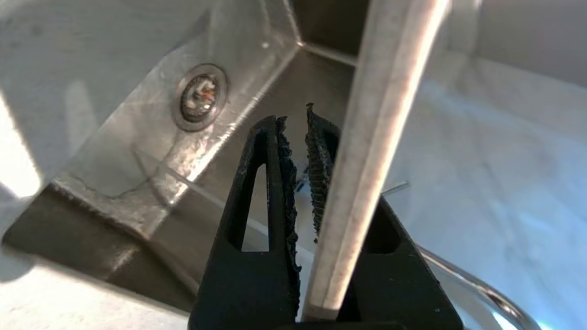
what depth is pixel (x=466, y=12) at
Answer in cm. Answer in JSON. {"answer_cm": 73.8}
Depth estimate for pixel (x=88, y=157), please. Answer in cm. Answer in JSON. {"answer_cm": 51.3}
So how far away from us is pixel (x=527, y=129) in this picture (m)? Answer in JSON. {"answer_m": 0.727}
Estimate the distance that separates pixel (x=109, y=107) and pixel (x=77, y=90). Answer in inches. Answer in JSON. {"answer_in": 1.1}
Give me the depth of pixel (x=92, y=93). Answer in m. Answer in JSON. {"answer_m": 0.248}
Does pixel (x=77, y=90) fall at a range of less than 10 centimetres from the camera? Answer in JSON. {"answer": false}
